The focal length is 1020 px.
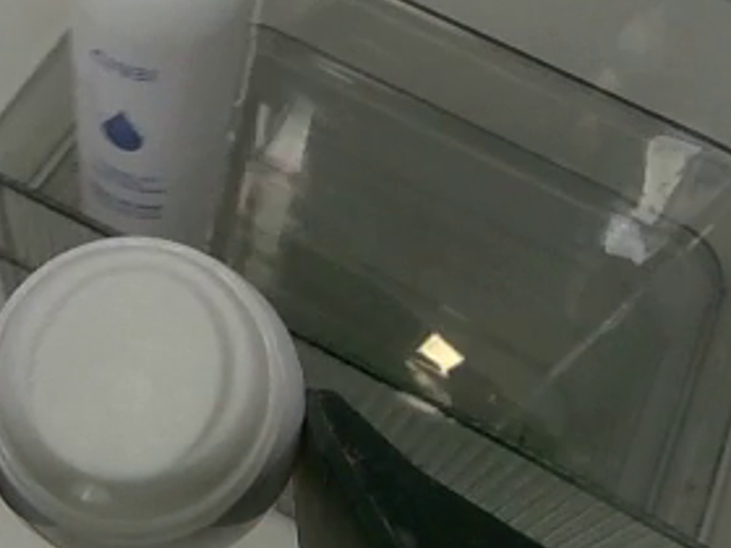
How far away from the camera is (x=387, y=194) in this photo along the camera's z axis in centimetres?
44.3

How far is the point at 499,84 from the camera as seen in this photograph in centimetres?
42.0

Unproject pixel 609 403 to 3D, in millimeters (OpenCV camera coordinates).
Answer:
(96, 53, 435)

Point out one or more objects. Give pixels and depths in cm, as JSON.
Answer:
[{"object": "white bottle", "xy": [144, 395], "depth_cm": 11.9}]

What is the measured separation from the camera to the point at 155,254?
0.127 m

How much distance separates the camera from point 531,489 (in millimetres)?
305

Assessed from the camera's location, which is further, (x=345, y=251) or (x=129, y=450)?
(x=345, y=251)

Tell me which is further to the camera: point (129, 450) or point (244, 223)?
point (244, 223)

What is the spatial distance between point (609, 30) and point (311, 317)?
6.02 inches

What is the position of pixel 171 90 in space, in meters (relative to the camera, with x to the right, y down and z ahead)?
(-0.046, -0.043, 0.238)

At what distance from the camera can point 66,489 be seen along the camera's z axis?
115mm

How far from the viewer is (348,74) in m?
0.442

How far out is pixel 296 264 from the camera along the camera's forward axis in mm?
426

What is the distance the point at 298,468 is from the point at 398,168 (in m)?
0.317

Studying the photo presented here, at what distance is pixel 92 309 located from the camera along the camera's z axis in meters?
0.122

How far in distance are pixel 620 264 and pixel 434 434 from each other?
0.581 ft

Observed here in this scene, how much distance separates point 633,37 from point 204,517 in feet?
0.994

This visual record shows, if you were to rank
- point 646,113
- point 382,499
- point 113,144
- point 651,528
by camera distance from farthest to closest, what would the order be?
point 646,113
point 651,528
point 113,144
point 382,499
